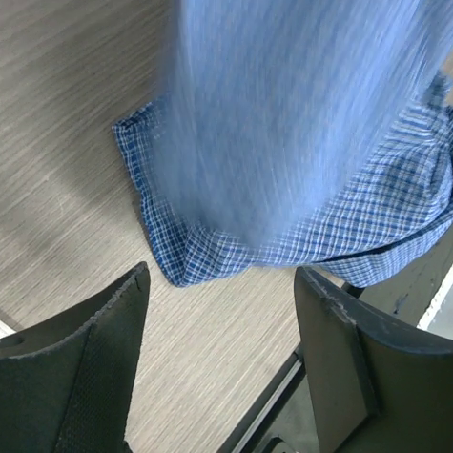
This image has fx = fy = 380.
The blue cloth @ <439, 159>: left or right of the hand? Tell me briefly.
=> Looks like right.
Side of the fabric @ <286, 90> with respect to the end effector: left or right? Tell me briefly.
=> The fabric @ <286, 90>? right.
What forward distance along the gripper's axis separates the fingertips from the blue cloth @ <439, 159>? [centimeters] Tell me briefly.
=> The blue cloth @ <439, 159> is 14.6cm ahead.
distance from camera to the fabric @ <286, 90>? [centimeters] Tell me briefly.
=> I'd say 13.7cm.
